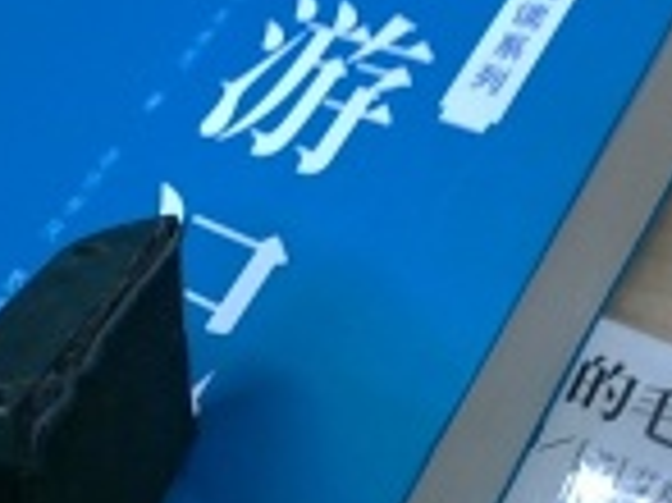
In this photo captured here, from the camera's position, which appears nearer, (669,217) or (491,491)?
(491,491)

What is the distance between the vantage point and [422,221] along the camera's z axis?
10.8 cm

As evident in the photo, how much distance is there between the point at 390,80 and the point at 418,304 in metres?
0.03

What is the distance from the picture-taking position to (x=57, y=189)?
126 mm

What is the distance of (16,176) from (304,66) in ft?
0.13

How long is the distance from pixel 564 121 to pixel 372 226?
2.4cm

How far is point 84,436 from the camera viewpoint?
0.07 meters

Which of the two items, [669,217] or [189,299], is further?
[669,217]

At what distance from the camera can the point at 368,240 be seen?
10.9 centimetres

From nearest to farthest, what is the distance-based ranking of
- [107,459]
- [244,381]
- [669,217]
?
[107,459] < [244,381] < [669,217]

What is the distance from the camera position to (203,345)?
0.358 feet

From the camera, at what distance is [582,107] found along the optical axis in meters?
0.11

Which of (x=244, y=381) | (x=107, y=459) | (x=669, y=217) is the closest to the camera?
(x=107, y=459)

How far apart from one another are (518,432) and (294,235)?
38mm

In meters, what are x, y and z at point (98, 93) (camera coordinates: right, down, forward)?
(-0.031, -0.021, 0.134)

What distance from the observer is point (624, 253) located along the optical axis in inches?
5.34

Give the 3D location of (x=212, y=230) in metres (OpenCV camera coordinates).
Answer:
(-0.014, -0.002, 0.117)

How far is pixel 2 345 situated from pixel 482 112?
0.207 ft

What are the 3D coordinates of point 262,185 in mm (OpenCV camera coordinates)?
(-8, -8, 118)

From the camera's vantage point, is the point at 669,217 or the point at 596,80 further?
the point at 669,217

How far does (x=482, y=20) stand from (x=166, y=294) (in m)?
0.06

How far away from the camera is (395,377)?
0.10 meters

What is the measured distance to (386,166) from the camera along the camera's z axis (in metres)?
0.11
